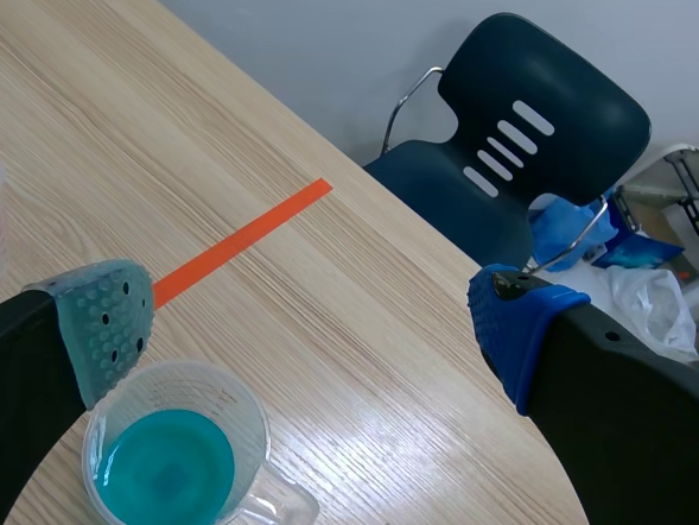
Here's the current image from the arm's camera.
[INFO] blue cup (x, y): column 175, row 466
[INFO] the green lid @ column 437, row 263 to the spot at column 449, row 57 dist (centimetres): can't see any green lid
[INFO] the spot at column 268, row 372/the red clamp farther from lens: no red clamp in this image
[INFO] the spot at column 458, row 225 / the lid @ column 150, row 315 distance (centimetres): not in the image
